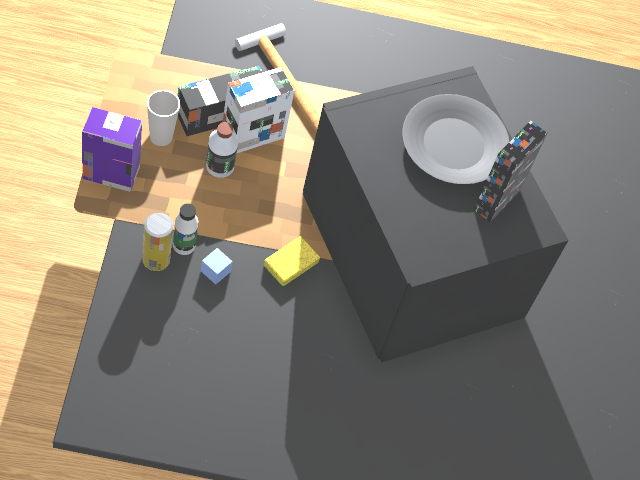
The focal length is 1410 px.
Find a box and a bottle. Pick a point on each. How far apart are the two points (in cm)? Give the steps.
Box: at (259, 108), depth ≈ 275.3 cm
Bottle: at (222, 151), depth ≈ 274.6 cm
Offset across the image ≈ 11.1 cm
Depth offset = 275.3 - 274.6 = 0.7 cm
Straight-line distance = √(offset across the image² + depth offset²) = √(11.1² + 0.7²) = 11.1 cm
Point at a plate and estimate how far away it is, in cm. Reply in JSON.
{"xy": [454, 138], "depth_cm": 258.0}
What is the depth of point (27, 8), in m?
3.885
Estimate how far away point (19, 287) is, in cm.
344.4
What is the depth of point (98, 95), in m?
3.768
